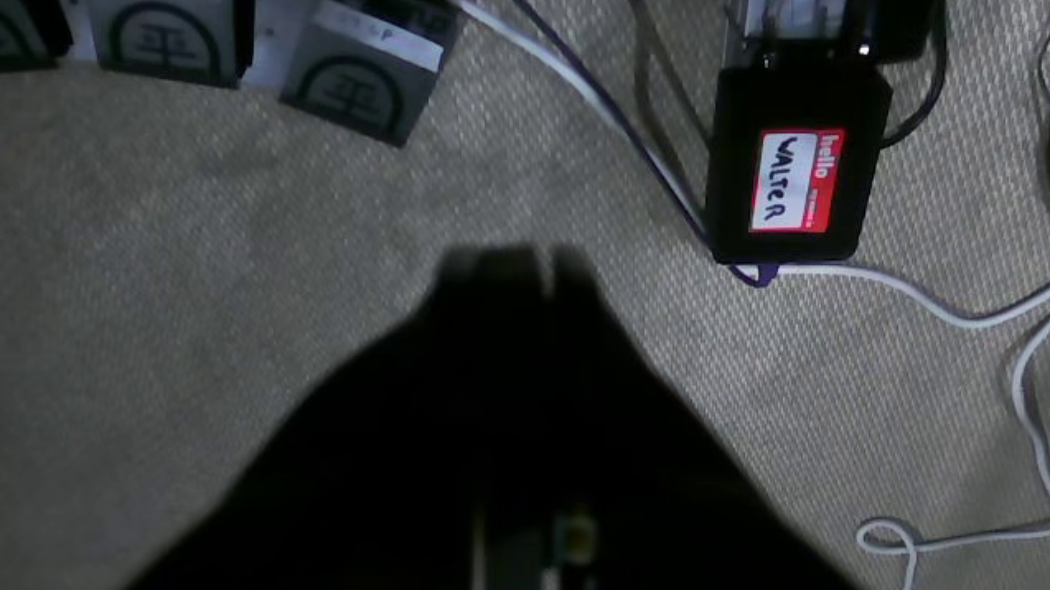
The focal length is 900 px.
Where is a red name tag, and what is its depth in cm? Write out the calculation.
Position in the image: (795, 175)
Edges: (789, 233), (804, 129)
Size in the image = sqrt((804 - 789)**2 + (233 - 129)**2) = 105 px
Physical size ~ 7.0 cm
Distance = focal length * physical size / size in the image = 900 * 7.0 / 105 = 60.0 cm
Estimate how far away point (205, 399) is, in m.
0.83
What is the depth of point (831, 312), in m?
0.79
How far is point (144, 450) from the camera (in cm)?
87.3
